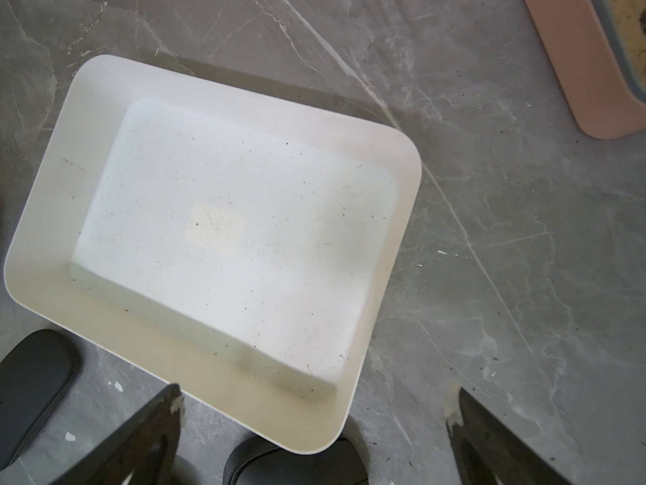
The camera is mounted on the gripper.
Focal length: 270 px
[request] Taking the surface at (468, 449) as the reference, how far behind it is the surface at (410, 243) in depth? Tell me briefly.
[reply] By about 11.8 cm.
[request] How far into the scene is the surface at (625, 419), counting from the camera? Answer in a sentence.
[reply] I'd say 18.0 cm.
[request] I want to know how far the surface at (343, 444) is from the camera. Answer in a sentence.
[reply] I'd say 18.1 cm.
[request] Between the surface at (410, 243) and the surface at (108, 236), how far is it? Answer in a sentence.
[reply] It's about 25.6 cm.
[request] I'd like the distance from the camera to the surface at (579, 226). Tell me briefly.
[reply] Roughly 19.4 cm from the viewpoint.
